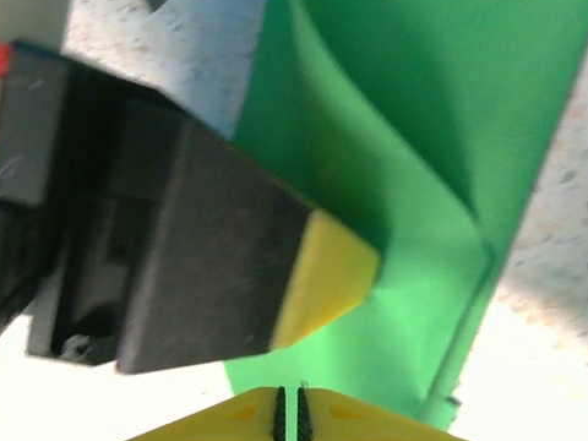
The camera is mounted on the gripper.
Question: Could you estimate how far the surface at 116,179 is from the camera? Use centimetres.
Answer: It's about 9.8 cm away.

Question: What distance separates the surface at 22,292 from the camera? Use centimetres.
Answer: Its depth is about 9.3 cm.

Question: I want to know how far the surface at 179,77 is from the surface at 418,213. Use centimetres.
Answer: It's about 11.1 cm.

Question: Estimate depth: the surface at 537,272. Use centimetres.
Answer: 11.6 cm.

Question: How far is the surface at 414,61 away from the surface at 244,363? Use centimetres.
Answer: ~11.6 cm

Question: Compared with the surface at 244,363, is the surface at 418,213 closer to the camera? True or false?
Answer: True.

Question: Determine whether the surface at 414,61 is positioned farther from the camera than the surface at 179,77. True or false?
Answer: False.

